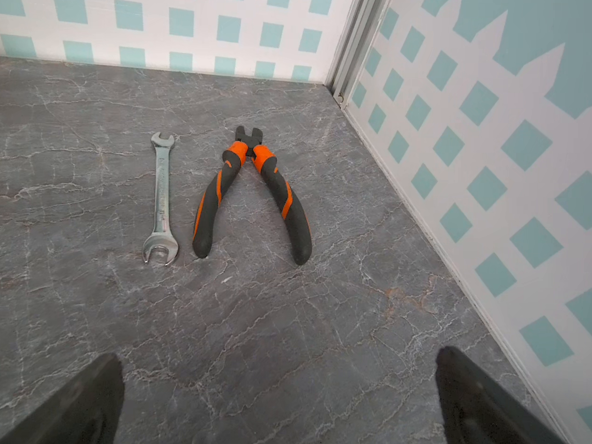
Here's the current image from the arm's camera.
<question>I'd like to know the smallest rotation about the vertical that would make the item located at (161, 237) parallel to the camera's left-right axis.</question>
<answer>approx. 75°</answer>
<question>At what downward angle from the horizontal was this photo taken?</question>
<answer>approx. 46°</answer>
